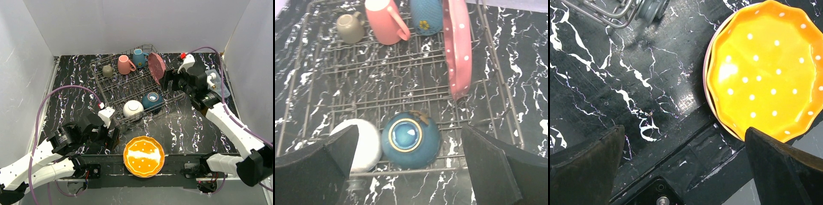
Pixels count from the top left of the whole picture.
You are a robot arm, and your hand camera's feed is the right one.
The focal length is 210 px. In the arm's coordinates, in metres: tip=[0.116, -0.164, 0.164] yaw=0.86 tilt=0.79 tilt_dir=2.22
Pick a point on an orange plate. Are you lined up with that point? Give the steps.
Orange plate: pixel (769, 69)
Going straight down, the gripper lands at: (663, 107)
Gap right in the picture: about 0.148 m
Gap up in the picture: about 0.055 m
Picture right, in the arm's axes = (cos(yaw), sin(yaw)) = (cos(0.86), sin(0.86)) = (0.652, 0.758)
Picture up, in the arm's axes = (-sin(yaw), cos(yaw)) = (-0.758, 0.652)
Move = gap right * picture right + gap up * picture up = 0.148 * (0.652, 0.758) + 0.055 * (-0.758, 0.652) = (0.055, 0.148) m
New position = tip + move = (0.116, -0.164) + (0.055, 0.148) = (0.171, -0.016) m
Distance to move = sqrt(0.055^2 + 0.148^2) = 0.158 m
Lined up (within 0.02 m)? 0.158 >= 0.02, so no
